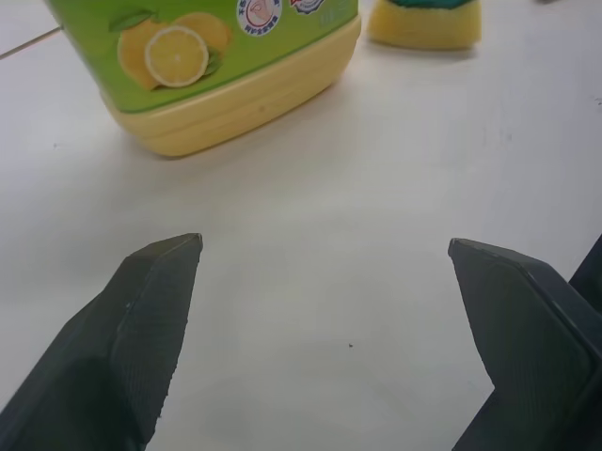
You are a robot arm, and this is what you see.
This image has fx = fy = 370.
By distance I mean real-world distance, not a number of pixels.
Length of the straight line joining the spot at pixel (163, 86) and the spot at pixel (148, 83)? Tell me briefly.
Straight line: 0.007 m.

Based on this photo, what's the distance between the spot at pixel (292, 19) and the spot at pixel (274, 17)? Tell me briefly.
They're about 0.011 m apart.

Is the distance from the camera to the spot at pixel (127, 410) smaller than the distance from the camera to the spot at pixel (123, 109)? (Y/N)
Y

How far is the spot at pixel (163, 86) from me, looking through this camera? Tell me briefly.
The spot at pixel (163, 86) sits about 0.177 m away.

Need to know how much deeper the spot at pixel (274, 17) is than the spot at pixel (145, 298). Tell me briefly.
Roughly 0.116 m.

In three-dimensional space, how far apart are the spot at pixel (127, 410) and the spot at pixel (145, 298)? Tell me briefly.
My estimate is 0.018 m.

